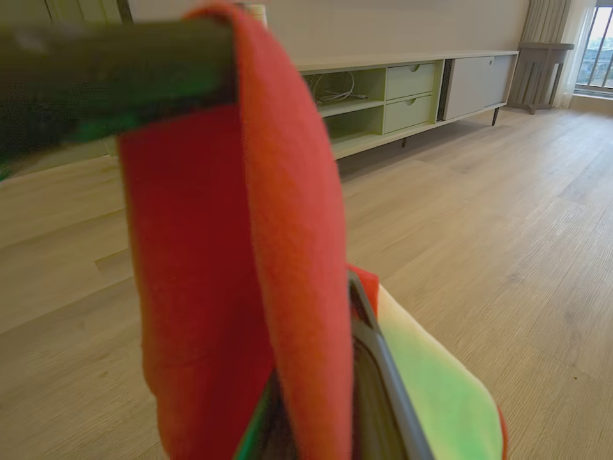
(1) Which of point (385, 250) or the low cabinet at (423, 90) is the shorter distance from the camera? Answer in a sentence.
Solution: Comparing point (385, 250) and the low cabinet at (423, 90), the smaller distance from the camera belongs to point (385, 250).
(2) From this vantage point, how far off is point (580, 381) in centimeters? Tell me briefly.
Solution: The z-distance from the camera to point (580, 381) is 59.3cm.
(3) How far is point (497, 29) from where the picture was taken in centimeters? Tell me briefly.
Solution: The depth of point (497, 29) is 255.0cm.
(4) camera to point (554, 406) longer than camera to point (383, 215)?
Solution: No.
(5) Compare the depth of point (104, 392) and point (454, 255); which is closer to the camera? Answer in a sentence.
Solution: Comparing point (104, 392) with point (454, 255), the nearer to the camera is point (104, 392).
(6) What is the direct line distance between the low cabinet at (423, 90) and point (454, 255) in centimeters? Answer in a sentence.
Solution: The Euclidean distance from the low cabinet at (423, 90) to point (454, 255) measures 104.3cm.
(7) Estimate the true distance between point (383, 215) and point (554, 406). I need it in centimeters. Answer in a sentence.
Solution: The direct distance between point (383, 215) and point (554, 406) works out to 80.6cm.
